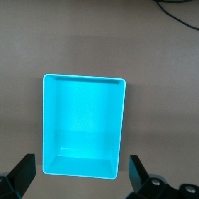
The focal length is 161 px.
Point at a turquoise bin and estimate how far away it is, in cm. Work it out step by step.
Pixel: (47, 124)
Opposite edges: (78, 176), (84, 76)
Apparent size = sqrt((84 - 78)**2 + (176 - 76)**2) = 100 px
Actual size ~ 33.0 cm
Depth = focal length * actual size / apparent size = 161 * 33.0 / 100 = 53.1 cm
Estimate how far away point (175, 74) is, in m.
0.55
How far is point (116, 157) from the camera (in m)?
0.53
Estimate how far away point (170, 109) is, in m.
0.56
